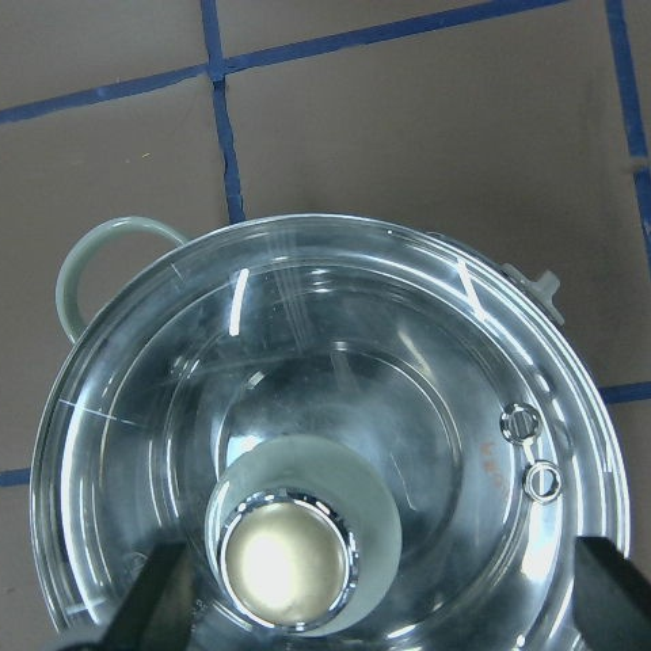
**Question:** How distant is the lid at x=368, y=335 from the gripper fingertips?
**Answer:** 17 cm

